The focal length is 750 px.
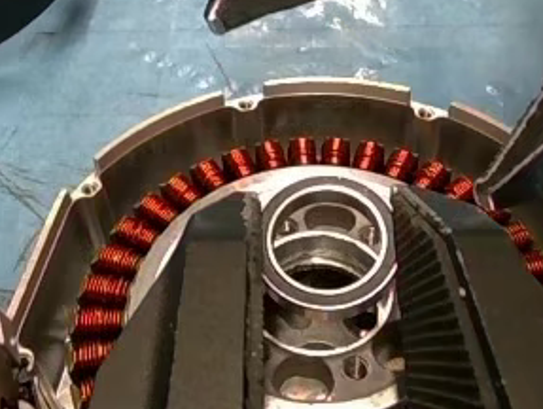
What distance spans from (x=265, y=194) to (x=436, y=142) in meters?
0.034

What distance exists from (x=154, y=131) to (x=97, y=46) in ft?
0.267

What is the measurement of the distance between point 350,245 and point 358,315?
0.043 ft

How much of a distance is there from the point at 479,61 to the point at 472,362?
0.456 feet

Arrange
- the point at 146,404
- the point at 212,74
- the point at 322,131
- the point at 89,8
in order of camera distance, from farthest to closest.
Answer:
1. the point at 89,8
2. the point at 212,74
3. the point at 322,131
4. the point at 146,404

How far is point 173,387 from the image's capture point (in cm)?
6.4

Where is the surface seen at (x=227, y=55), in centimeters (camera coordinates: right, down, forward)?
(-1.2, -4.0, 19.9)

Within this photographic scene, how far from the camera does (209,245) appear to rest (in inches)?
3.22

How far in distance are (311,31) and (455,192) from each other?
3.53 inches

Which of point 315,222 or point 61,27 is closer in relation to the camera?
point 315,222

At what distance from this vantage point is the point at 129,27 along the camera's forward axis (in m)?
0.209

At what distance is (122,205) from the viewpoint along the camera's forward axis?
0.135 m

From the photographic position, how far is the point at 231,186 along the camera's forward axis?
0.130 metres

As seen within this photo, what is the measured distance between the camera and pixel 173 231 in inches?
4.90

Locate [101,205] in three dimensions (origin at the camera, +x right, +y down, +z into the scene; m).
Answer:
(-0.030, 0.000, 0.131)

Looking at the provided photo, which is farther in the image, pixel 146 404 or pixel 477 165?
pixel 477 165

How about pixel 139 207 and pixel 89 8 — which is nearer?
pixel 139 207

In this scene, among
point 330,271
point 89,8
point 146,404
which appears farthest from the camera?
point 89,8

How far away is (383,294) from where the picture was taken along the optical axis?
0.346 ft

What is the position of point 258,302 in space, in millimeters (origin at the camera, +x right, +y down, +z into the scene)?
(-1, 10, 78)

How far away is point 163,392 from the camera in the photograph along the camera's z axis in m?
0.066

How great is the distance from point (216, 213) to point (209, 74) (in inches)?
4.31

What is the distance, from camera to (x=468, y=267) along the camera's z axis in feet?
0.246
